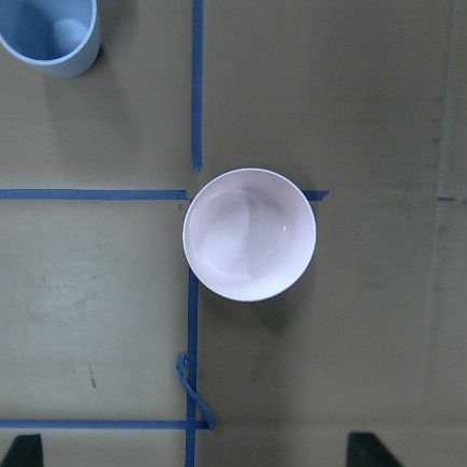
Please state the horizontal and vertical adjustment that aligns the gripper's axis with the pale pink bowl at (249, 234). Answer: You'd move 3.0 inches right and 1.9 inches up.
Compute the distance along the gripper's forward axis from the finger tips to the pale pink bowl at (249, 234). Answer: The pale pink bowl at (249, 234): 13.1 inches.
